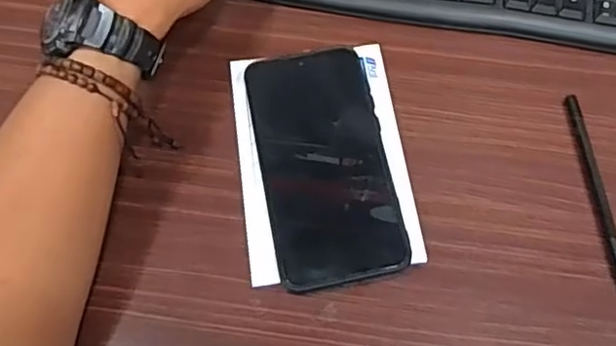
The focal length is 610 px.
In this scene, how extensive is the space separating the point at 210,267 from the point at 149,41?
13.8 cm

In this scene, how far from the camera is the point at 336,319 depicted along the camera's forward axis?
0.357m

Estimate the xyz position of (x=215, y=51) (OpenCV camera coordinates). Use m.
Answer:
(-0.065, -0.088, 0.437)

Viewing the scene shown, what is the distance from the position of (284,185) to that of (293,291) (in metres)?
0.065

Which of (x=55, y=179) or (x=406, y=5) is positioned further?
(x=406, y=5)

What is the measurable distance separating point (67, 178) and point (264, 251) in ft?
0.394

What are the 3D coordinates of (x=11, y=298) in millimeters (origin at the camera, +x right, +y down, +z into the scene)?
(-147, 62, 308)

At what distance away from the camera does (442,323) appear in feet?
1.169

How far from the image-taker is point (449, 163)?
39.7 centimetres

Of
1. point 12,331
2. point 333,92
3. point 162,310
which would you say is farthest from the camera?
point 333,92

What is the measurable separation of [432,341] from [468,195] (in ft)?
0.314

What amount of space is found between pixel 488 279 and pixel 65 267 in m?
0.242

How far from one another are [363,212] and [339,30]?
147 millimetres

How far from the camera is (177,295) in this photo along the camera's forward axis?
369mm

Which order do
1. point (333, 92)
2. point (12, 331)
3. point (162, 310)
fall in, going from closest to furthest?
point (12, 331)
point (162, 310)
point (333, 92)

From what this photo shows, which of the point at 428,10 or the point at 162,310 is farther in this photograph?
the point at 428,10

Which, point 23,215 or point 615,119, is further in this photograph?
point 615,119

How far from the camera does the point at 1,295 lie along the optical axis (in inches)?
12.00

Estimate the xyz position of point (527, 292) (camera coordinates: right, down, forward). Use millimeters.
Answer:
(133, 72, 361)

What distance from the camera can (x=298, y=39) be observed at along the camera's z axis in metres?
0.440

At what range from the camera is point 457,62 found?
429mm

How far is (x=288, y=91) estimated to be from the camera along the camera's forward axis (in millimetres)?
407

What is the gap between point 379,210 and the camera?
371mm
